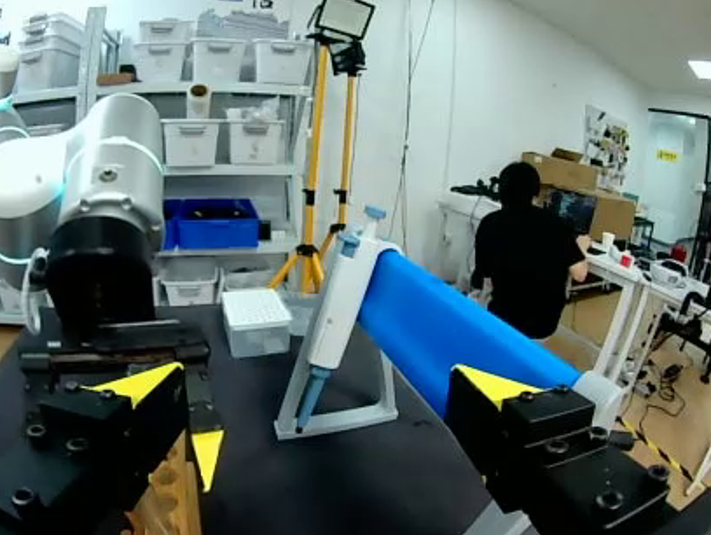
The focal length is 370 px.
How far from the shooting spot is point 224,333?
2.126 ft

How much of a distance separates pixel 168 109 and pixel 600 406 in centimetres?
230.3

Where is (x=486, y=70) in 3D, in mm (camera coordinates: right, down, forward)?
(1147, -1621, 2657)

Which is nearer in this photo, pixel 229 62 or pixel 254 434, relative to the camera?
pixel 254 434

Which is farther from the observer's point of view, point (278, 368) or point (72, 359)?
point (278, 368)

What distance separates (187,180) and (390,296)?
7.231 ft

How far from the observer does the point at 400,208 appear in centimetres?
275.2

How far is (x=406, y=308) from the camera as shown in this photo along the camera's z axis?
26.3 cm

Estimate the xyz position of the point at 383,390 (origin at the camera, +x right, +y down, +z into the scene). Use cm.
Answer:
(3.9, 16.1, 46.5)

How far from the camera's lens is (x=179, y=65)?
1.505 meters

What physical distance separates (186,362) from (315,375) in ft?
0.435

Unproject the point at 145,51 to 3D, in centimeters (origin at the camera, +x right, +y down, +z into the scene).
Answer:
(-103.9, -108.0, 139.9)

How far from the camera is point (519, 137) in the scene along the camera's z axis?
300.0 cm

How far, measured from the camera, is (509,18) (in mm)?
2566

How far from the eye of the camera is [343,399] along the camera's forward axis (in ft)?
1.680

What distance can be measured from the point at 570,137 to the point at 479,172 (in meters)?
1.399

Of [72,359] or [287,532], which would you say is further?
[287,532]

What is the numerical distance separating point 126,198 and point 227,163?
1660 mm

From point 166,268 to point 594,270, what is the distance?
7.459 ft

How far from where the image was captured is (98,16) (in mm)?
1146

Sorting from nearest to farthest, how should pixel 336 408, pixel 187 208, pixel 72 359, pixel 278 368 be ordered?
pixel 72 359 → pixel 336 408 → pixel 278 368 → pixel 187 208

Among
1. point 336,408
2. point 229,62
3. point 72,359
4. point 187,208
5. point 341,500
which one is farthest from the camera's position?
point 187,208

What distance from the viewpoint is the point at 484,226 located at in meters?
1.529
